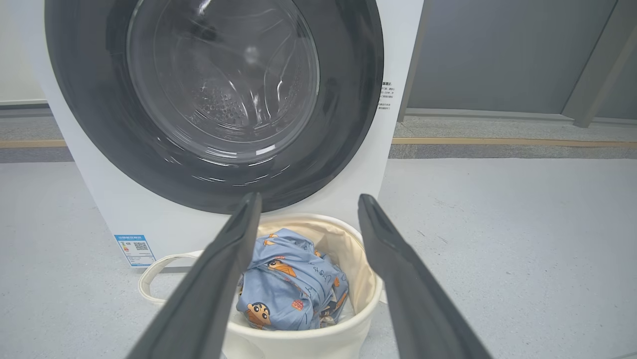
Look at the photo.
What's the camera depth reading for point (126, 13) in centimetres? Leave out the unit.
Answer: 34.7
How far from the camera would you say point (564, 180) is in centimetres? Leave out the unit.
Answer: 128.5
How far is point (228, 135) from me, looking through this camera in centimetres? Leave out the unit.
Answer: 49.5
